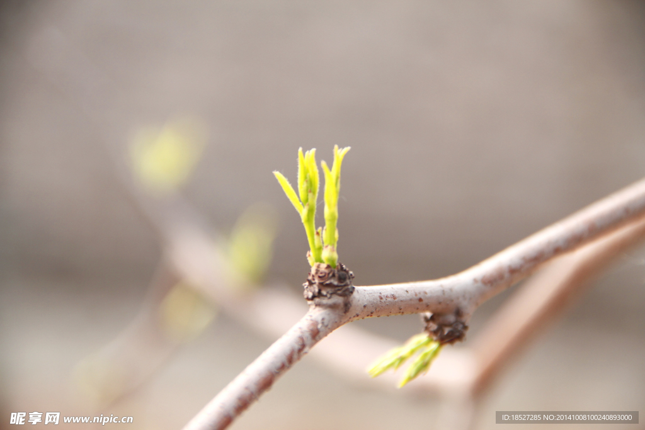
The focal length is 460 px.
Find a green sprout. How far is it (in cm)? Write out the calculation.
Position in the image: (308, 203)
Endpoints: (312, 149), (322, 261)
Span in the image = √((322 - 312)² + (261 - 149)²) = 112 px
Actual span ≈ 1.9 cm
Distance from the camera = focal length · actual span / span in the image = 460 · 1.9 / 112 = 7.8 cm
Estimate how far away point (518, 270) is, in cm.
8.9
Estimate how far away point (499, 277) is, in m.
0.09
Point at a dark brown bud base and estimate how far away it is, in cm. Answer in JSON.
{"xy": [329, 285], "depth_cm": 7.7}
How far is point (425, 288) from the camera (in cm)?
8.5
